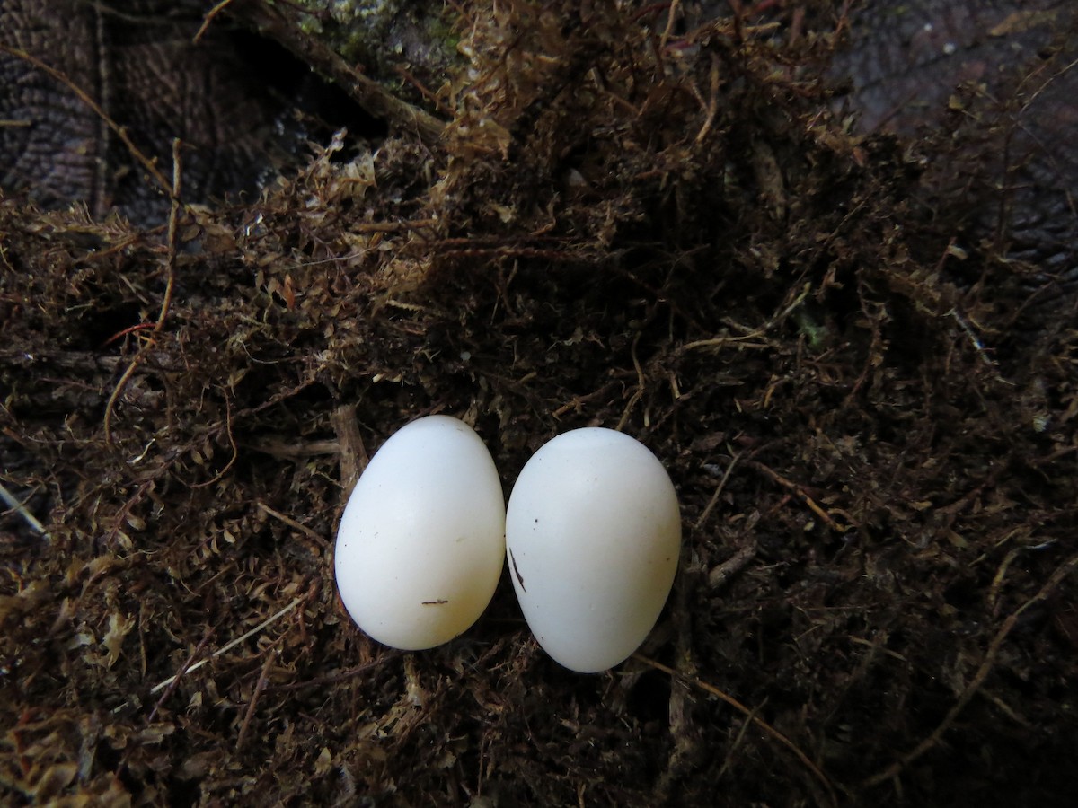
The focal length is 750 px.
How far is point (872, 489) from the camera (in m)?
0.06
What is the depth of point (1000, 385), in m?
0.06
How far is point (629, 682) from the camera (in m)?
0.06
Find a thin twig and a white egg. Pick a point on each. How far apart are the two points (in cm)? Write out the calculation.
Thin twig: at (165, 300), depth ≈ 6.8 cm
White egg: at (592, 546), depth ≈ 5.7 cm
Difference in the image plane ≈ 4.3 cm
Depth difference = 6.8 - 5.7 = 1.1 cm
Distance = √(difference in the image plane² + depth difference²) = √(4.3² + 1.1²) = 4.4 cm
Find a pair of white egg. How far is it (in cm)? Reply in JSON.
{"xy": [544, 529], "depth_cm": 5.8}
